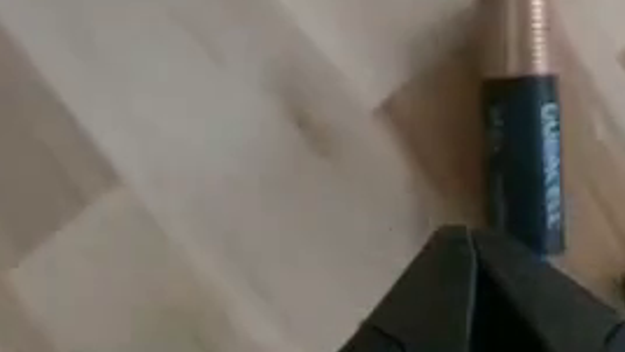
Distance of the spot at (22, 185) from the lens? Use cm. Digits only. 15.3
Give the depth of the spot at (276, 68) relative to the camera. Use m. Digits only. 0.147
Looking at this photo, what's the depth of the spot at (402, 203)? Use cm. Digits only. 14.7
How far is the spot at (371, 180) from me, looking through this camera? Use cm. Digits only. 14.7
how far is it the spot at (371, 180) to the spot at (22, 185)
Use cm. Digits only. 6.7
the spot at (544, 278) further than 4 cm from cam Yep.
